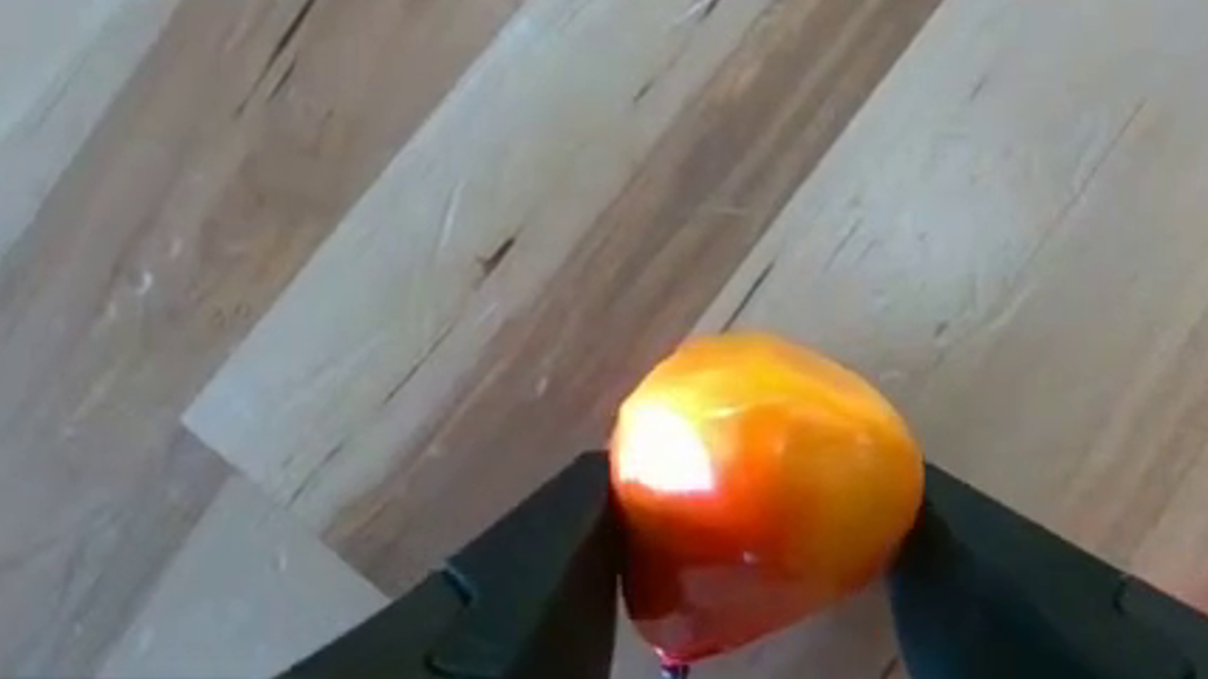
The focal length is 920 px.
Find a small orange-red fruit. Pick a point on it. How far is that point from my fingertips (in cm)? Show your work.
Where the fingertips would meet: at (743, 504), depth ≈ 11.0 cm
Small orange-red fruit: at (765, 493), depth ≈ 8.5 cm
Forward = object depth - fingertip depth = 8.5 - 11.0 = -2.5 cm
Right of the fingertips ≈ 0.0 cm
Down from the fingertips ≈ -0.5 cm
Straight-line distance = √(forward² + right² + down²) = √((-2.5)² + 0.0² + (-0.5)²) = 2.5 cm
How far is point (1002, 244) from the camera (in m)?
0.111
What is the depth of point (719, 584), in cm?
8.9
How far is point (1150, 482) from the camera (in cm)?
10.7
